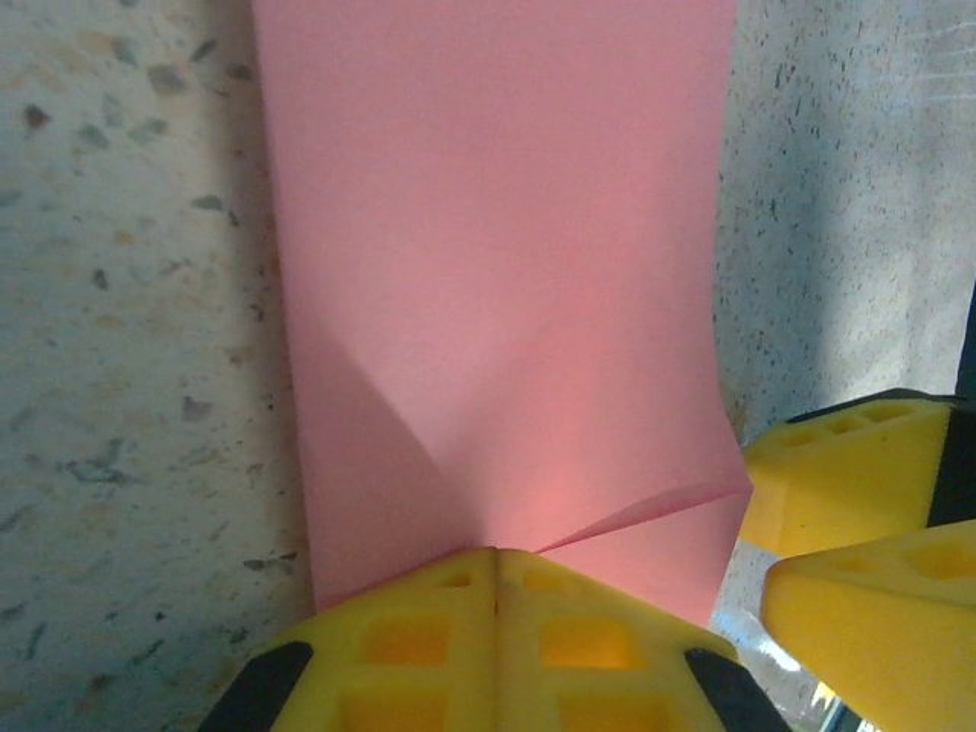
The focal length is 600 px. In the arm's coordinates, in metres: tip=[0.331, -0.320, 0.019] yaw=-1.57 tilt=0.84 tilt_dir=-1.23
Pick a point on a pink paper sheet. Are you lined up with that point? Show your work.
Pink paper sheet: pixel (496, 168)
Where the gripper would land, going straight down: (463, 565)
Error right in the image ≈ 0.002 m
Error up in the image ≈ 0.062 m
Image right, in the arm's axes = (cos(yaw), sin(yaw)) = (cos(-1.57), sin(-1.57)) = (0.001, -1.000)
Image up, in the arm's axes = (-sin(yaw), cos(yaw)) = (1.000, 0.001)
Move = error right × image right + error up × image up = 0.002 × (0.001, -1.000) + 0.062 × (1.000, 0.001) = (0.062, -0.002) m
New position = tip + move = (0.331, -0.320) + (0.062, -0.002) = (0.393, -0.322) m
Length of the move = √(0.062² + (-0.002)²) = 0.062 m
Lined up (within 0.02 m)? 0.062 ≥ 0.02, so no
